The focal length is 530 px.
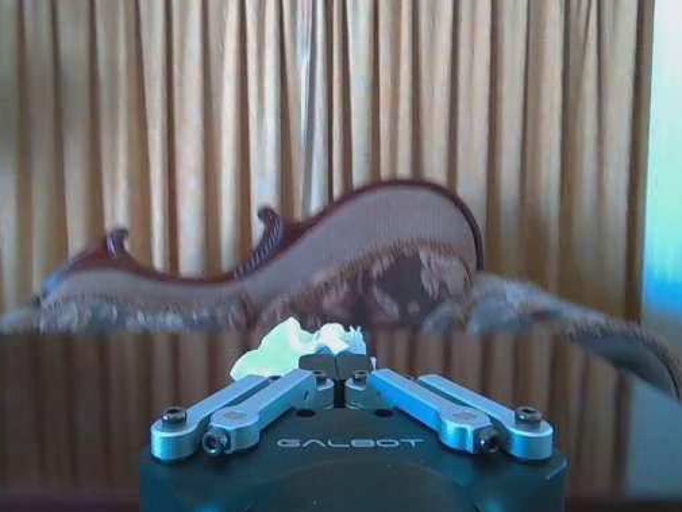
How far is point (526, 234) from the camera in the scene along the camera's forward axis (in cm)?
262.1

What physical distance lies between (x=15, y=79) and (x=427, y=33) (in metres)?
1.94

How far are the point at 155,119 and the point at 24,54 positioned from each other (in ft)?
2.22

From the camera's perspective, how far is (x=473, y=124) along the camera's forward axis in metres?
2.54

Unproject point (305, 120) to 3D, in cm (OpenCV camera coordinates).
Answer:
(-16.5, -63.3, 244.8)

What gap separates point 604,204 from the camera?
103.29 inches

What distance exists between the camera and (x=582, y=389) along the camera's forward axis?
1.988ft

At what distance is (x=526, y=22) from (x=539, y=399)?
7.892 ft

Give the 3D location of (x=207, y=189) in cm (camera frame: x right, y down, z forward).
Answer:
(-63.1, -31.4, 245.3)

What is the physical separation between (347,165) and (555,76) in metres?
1.07

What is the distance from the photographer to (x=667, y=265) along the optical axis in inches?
82.69

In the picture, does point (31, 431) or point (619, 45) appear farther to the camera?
point (619, 45)

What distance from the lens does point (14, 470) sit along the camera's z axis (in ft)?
1.33

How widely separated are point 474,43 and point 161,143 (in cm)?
154.8

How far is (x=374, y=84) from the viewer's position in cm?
249.9

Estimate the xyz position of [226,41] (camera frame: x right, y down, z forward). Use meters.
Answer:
(-0.532, -0.998, 2.389)

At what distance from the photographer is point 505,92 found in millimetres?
2537

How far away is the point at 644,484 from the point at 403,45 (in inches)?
93.49

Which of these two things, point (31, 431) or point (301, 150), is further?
point (301, 150)

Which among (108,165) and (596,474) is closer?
(596,474)

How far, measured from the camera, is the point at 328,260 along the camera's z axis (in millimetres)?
1910
